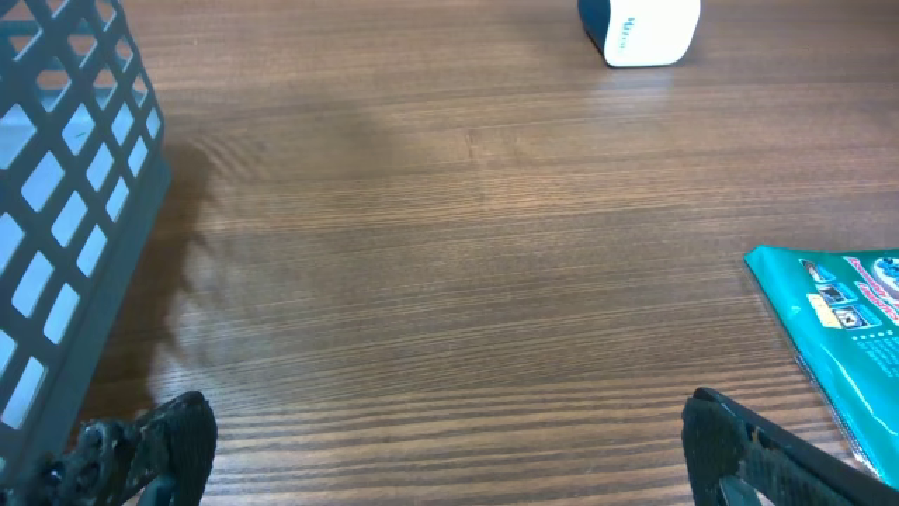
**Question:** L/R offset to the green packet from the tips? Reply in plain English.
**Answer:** About 22.5 cm to the right, I think.

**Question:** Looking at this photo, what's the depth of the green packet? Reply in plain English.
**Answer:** Maybe 26.5 cm.

